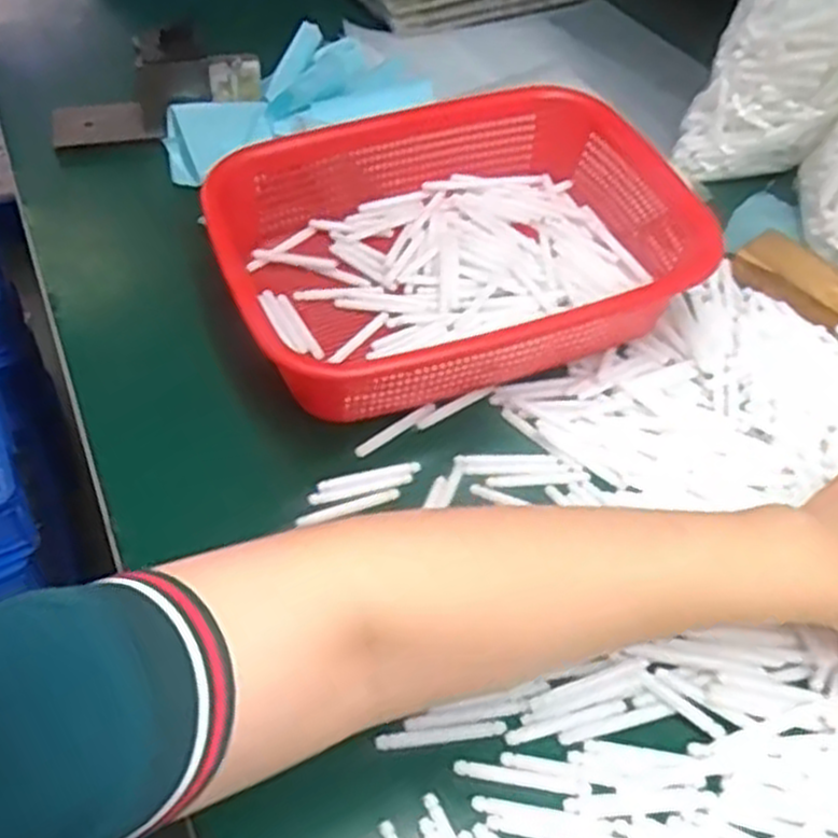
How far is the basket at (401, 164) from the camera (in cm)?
55.2
